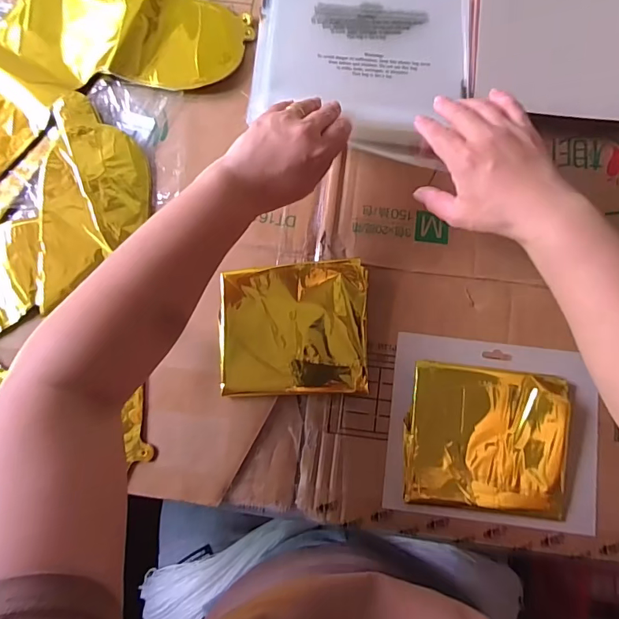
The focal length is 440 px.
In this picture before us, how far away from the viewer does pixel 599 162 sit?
46.2 centimetres

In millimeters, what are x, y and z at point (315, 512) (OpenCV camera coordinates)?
(6, 192, 413)

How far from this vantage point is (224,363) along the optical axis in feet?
1.40

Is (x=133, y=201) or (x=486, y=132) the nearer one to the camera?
(x=486, y=132)

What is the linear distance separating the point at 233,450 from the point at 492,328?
280 mm

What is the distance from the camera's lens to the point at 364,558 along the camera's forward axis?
499mm

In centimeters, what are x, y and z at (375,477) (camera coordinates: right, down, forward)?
(6.2, 16.0, 41.5)

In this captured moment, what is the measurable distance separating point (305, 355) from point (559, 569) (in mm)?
684

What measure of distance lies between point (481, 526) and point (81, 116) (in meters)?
0.58

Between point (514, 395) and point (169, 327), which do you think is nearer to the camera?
point (169, 327)

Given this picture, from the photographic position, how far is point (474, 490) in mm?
405

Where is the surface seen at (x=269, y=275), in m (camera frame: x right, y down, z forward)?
(-0.039, -0.034, 0.427)

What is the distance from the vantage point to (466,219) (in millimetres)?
371

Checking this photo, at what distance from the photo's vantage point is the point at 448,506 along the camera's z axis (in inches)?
16.09

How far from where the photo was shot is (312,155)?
361 millimetres

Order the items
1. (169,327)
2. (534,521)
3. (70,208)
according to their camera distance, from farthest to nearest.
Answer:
1. (70,208)
2. (534,521)
3. (169,327)

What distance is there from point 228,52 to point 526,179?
35.3 cm

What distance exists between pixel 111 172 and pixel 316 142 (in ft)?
0.77

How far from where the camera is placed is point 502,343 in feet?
1.41

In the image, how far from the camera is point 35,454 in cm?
24.9

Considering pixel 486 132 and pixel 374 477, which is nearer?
pixel 486 132

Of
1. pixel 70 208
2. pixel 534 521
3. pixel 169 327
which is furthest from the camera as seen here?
pixel 70 208

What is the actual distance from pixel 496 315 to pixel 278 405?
0.763 ft
